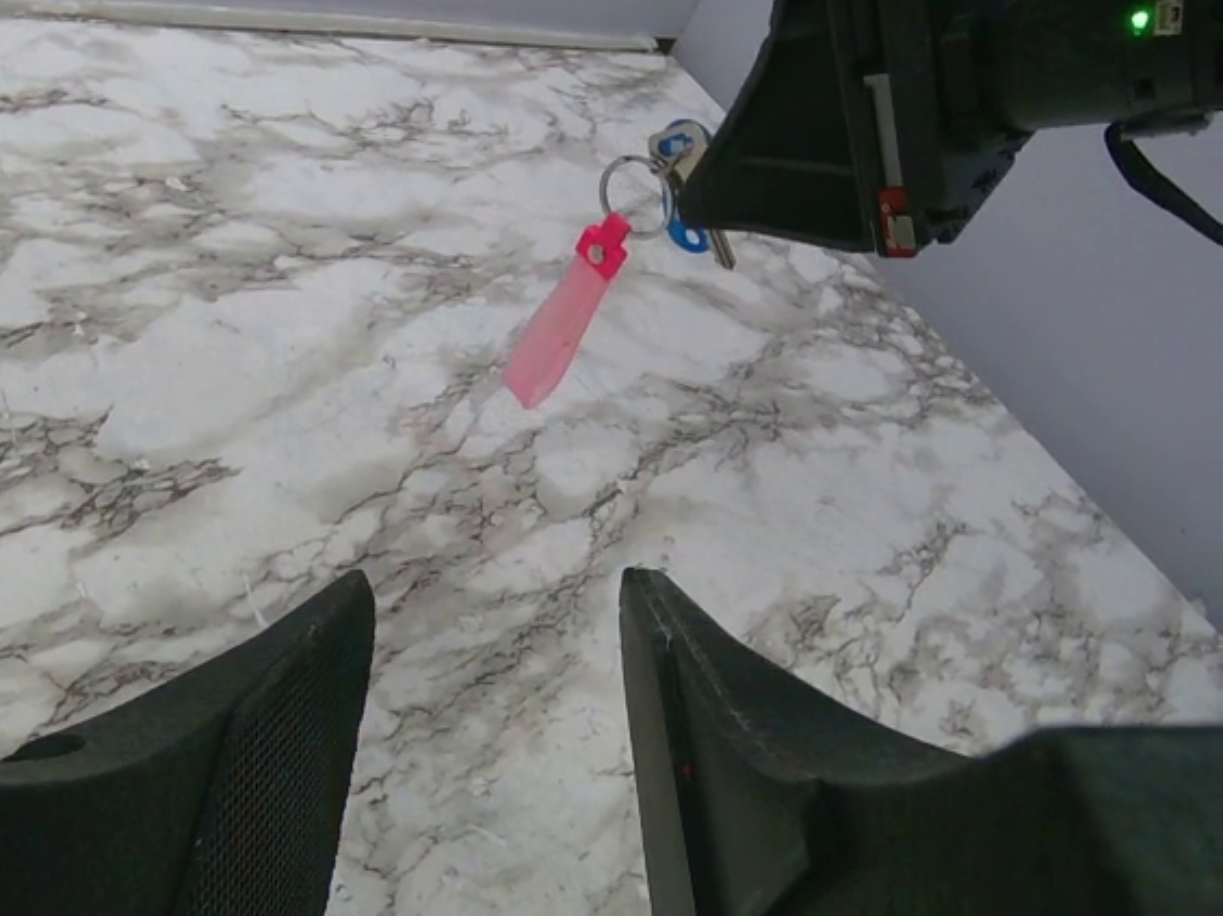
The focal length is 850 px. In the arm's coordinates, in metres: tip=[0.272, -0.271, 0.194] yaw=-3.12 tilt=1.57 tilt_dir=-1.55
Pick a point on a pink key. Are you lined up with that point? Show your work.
Pink key: pixel (546, 347)
Spot straight below the gripper: (311, 871)
Error right in the image ≈ 0.052 m
Error up in the image ≈ 0.192 m
Image right, in the arm's axes = (cos(yaw), sin(yaw)) = (cos(-3.12), sin(-3.12)) = (-1.000, -0.022)
Image up, in the arm's axes = (-sin(yaw), cos(yaw)) = (0.022, -1.000)
Move = error right * image right + error up * image up = 0.052 * (-1.000, -0.022) + 0.192 * (0.022, -1.000) = (-0.048, -0.193) m
New position = tip + move = (0.272, -0.271) + (-0.048, -0.193) = (0.224, -0.464) m
Length of the move = sqrt((-0.048)^2 + (-0.193)^2) = 0.199 m
Lined up (within 0.02 m)? 0.199 >= 0.02, so no
